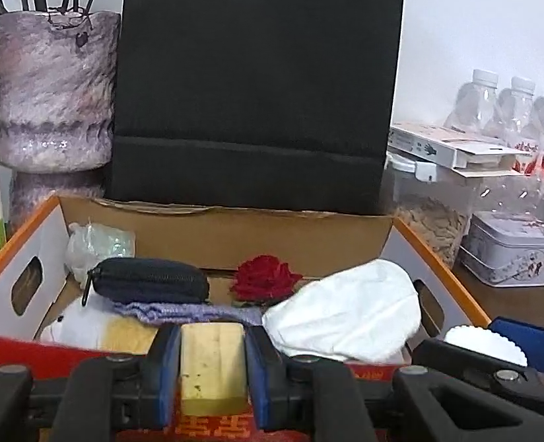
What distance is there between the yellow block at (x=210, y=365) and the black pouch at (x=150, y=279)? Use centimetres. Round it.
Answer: Roughly 16 cm.
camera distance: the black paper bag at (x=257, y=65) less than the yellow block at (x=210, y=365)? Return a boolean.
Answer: False
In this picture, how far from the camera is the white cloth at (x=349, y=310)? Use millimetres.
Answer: Roughly 306 mm.
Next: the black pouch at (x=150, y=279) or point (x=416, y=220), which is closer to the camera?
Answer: The black pouch at (x=150, y=279).
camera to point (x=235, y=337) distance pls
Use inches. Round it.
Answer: Roughly 5 in.
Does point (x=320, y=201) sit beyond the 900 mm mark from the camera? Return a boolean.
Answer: False
